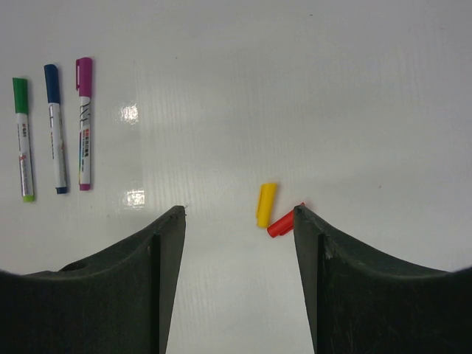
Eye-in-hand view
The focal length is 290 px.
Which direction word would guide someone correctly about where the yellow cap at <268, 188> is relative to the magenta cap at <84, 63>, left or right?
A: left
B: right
B
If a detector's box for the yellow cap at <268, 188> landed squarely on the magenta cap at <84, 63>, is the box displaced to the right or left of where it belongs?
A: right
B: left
B
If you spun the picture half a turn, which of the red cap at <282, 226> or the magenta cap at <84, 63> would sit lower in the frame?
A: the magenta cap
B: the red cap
A
